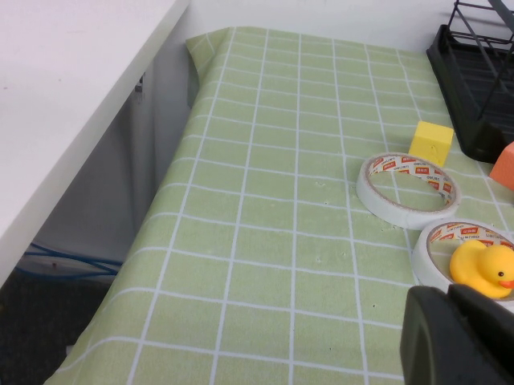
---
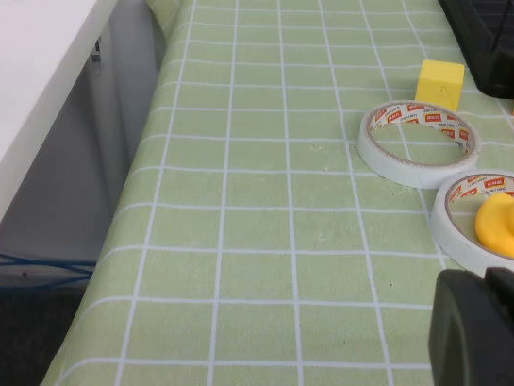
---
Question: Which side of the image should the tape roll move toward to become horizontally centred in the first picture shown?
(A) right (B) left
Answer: (B) left

